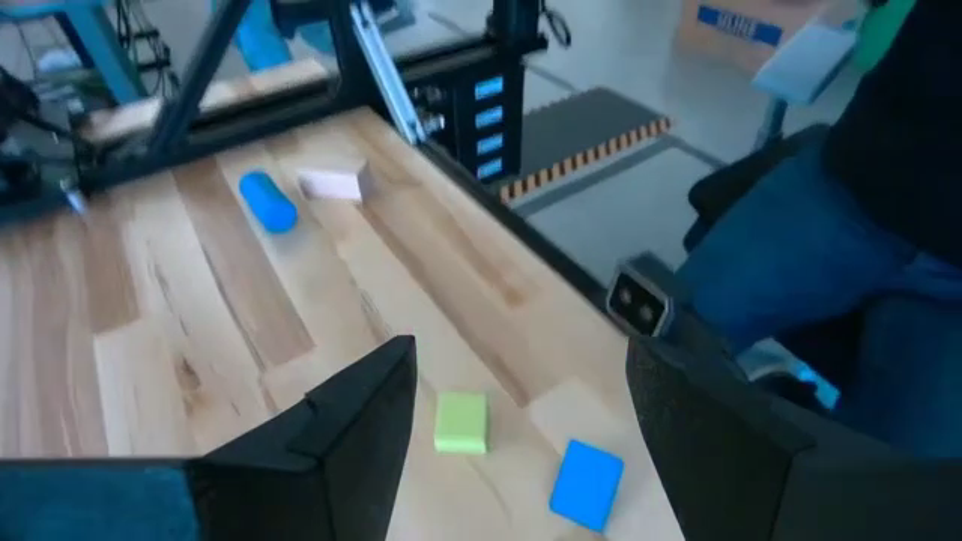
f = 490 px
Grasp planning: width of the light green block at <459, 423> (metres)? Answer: 0.029 m
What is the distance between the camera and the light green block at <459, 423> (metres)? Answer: 0.283 m
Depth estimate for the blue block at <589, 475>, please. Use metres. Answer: 0.251 m
